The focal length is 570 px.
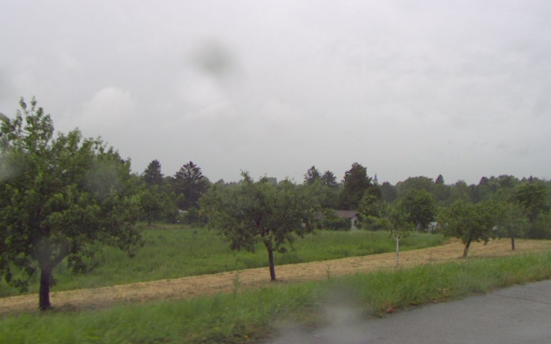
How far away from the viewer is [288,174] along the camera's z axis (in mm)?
25314

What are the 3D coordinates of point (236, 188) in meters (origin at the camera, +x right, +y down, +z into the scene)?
(-1.75, 0.68, 25.14)

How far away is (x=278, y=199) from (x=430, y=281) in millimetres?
16092

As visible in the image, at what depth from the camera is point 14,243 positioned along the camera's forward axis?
1370cm

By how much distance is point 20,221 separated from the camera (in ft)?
47.0

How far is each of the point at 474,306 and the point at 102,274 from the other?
27.3 m

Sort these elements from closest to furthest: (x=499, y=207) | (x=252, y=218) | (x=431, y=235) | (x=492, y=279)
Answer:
(x=492, y=279) < (x=252, y=218) < (x=499, y=207) < (x=431, y=235)

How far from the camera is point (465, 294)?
8.89m

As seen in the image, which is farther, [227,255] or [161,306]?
[227,255]

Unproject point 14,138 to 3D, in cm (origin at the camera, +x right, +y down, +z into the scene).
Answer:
(-741, -95, 1544)

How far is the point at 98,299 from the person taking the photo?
20.0 metres

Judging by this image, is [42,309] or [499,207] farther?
[499,207]

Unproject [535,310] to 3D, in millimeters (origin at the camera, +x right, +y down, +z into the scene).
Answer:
(3317, 1753, 7992)

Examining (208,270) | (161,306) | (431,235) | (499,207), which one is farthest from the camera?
(431,235)

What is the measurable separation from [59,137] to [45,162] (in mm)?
2482

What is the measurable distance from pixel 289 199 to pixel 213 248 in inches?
883

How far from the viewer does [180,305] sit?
1853cm

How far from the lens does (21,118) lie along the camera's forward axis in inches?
635

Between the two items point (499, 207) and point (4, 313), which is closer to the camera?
point (4, 313)

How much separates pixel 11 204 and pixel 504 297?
36.2ft

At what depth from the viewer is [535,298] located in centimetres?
912

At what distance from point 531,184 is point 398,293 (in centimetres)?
7203

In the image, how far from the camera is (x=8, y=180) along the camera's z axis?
47.7ft
